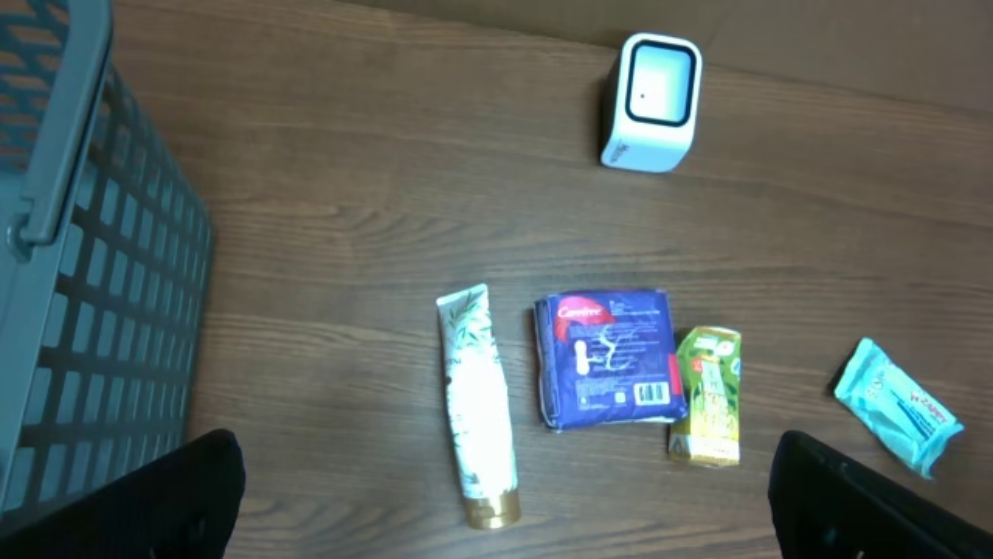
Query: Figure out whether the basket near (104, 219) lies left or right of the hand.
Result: Left
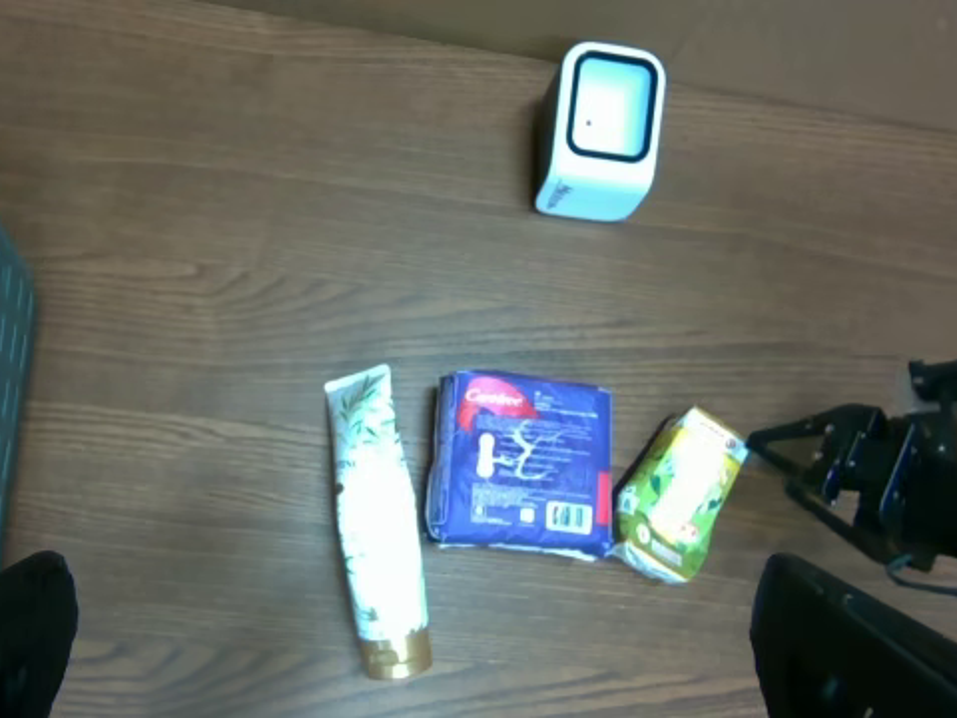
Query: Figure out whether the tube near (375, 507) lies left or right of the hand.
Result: Left
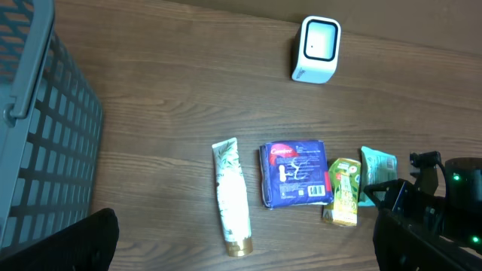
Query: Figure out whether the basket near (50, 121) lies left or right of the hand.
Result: Left
